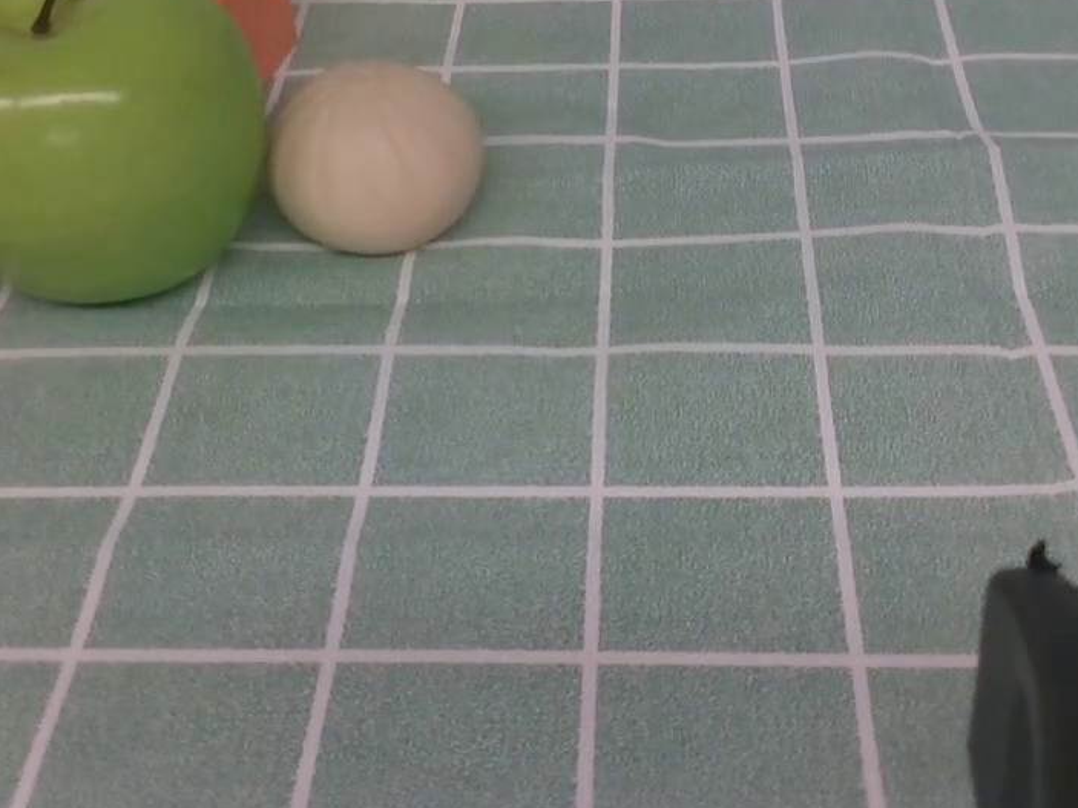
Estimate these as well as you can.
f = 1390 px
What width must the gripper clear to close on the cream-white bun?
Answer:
Approx. 5.3 cm.
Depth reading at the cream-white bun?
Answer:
Approx. 33.0 cm.
